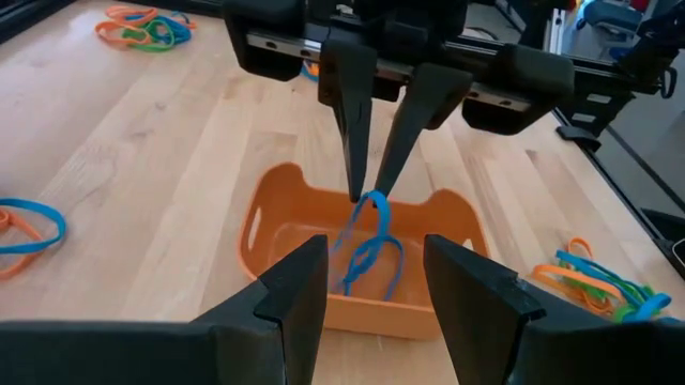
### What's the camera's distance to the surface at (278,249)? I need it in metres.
0.261 metres from the camera.

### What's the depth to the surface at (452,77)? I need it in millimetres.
About 172 millimetres.

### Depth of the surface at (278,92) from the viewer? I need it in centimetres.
I'd estimate 42.5 centimetres.

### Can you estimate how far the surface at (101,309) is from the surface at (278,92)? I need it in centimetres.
Looks like 29.9 centimetres.

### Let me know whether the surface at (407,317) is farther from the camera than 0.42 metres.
Nope

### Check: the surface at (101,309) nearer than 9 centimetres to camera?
Nope

